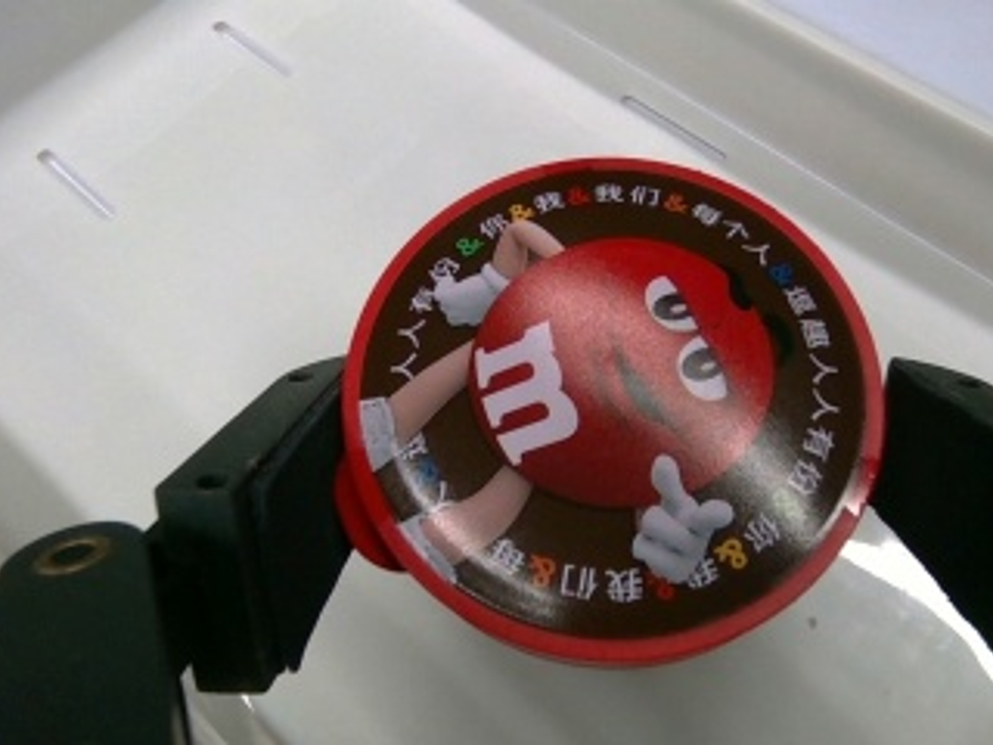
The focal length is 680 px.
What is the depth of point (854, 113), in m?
0.15
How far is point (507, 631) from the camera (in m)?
0.07
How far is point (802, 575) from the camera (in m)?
0.08
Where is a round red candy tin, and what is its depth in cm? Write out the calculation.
Location: (612, 411)
Opposite edges: (358, 326), (865, 494)
Size in the image = sqrt((865 - 358)^2 + (494 - 326)^2) = 534 px
Actual size ≈ 6.7 cm
Distance from the camera = focal length * actual size / size in the image = 680 * 6.7 / 534 = 8.5 cm
